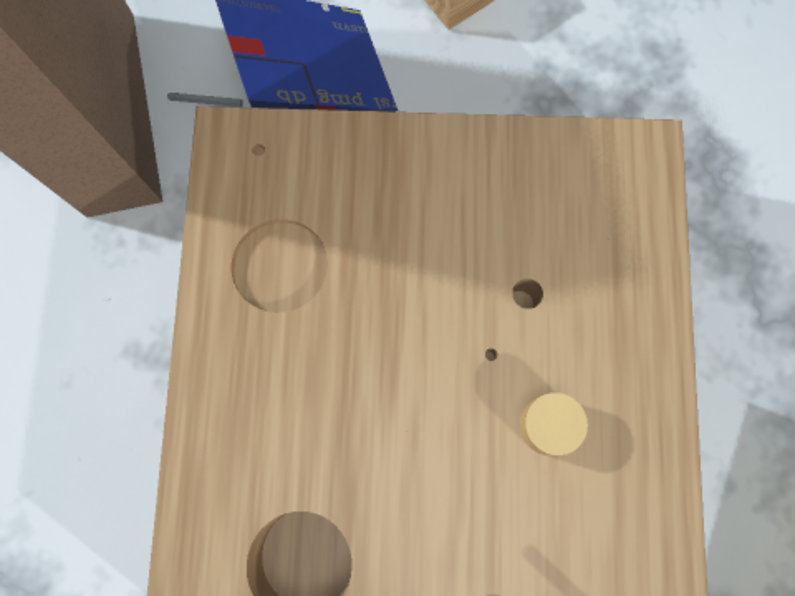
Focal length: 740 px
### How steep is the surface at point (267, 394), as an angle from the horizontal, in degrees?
approximately 0°

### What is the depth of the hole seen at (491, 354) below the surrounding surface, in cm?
approximately 1.0 cm

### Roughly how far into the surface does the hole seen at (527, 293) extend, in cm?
approximately 2.2 cm

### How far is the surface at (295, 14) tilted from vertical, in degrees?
approximately 51°

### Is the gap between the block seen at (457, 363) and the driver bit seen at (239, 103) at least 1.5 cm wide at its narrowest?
yes

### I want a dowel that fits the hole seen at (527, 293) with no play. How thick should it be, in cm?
approximately 1.2 cm

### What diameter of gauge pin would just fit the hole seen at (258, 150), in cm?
approximately 0.5 cm

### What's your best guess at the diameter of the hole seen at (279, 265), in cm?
approximately 3.9 cm

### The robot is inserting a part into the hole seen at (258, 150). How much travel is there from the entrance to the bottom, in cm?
approximately 0.3 cm

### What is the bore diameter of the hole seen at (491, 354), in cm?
approximately 0.5 cm

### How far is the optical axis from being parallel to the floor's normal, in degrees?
approximately 13°

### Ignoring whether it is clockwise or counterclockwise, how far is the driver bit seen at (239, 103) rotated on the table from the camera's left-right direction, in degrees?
approximately 6°

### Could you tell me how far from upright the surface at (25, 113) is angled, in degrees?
approximately 0°

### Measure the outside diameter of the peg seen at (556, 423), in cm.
approximately 2.3 cm

